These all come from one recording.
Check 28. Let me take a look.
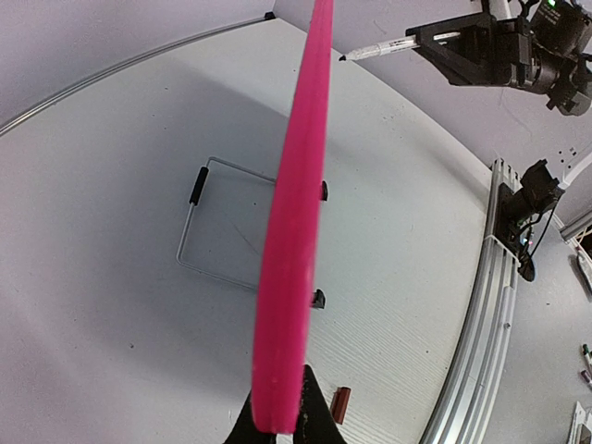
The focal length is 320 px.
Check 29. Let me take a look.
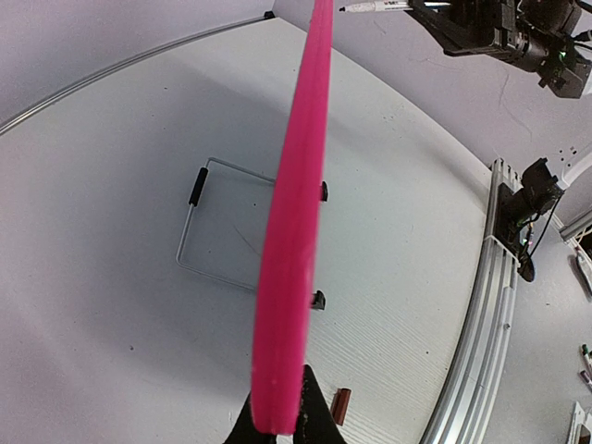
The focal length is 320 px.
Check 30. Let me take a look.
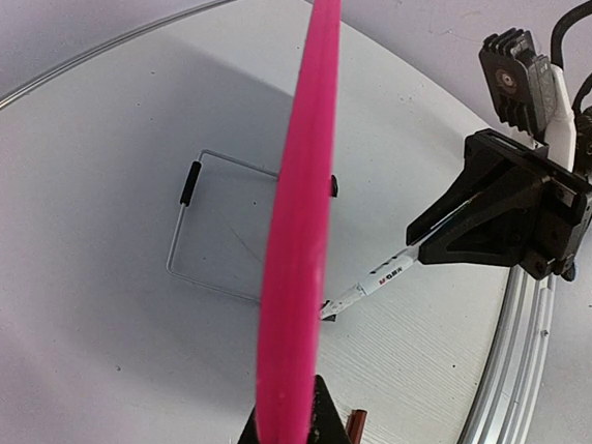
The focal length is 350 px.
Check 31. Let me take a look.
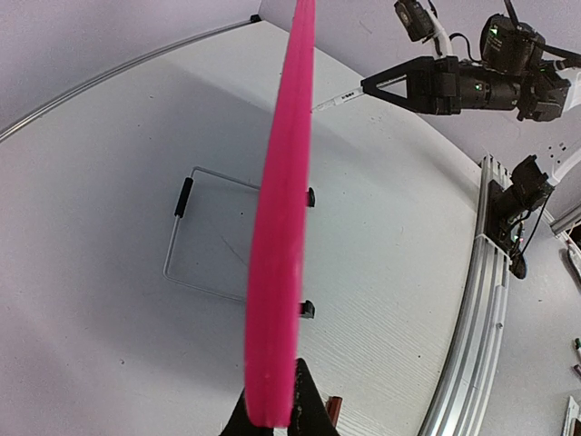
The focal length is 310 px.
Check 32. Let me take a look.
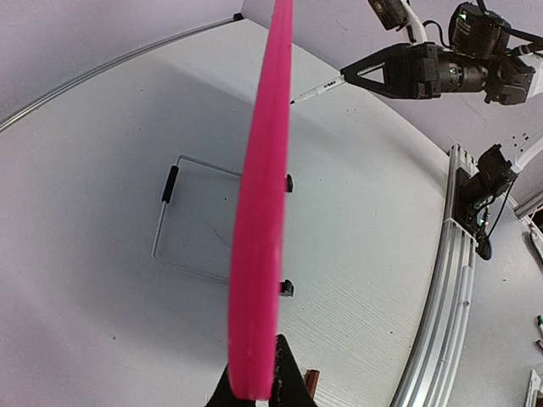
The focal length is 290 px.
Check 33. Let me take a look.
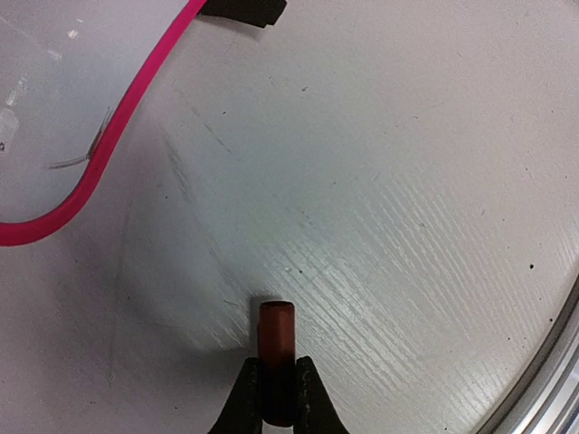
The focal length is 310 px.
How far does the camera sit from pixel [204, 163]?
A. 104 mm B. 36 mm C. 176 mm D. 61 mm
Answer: A. 104 mm
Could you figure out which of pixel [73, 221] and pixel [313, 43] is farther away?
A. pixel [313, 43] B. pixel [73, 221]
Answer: A. pixel [313, 43]
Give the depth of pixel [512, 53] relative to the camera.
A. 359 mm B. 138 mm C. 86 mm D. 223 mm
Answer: B. 138 mm
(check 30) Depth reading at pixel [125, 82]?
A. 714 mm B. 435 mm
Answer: B. 435 mm
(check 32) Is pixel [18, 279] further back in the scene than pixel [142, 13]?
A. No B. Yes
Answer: A. No
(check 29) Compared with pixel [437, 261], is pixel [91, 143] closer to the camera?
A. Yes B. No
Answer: A. Yes
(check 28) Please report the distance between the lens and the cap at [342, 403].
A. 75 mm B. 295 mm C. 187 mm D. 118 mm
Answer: B. 295 mm
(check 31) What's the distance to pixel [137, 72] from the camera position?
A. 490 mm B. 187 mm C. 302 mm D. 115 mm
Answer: A. 490 mm
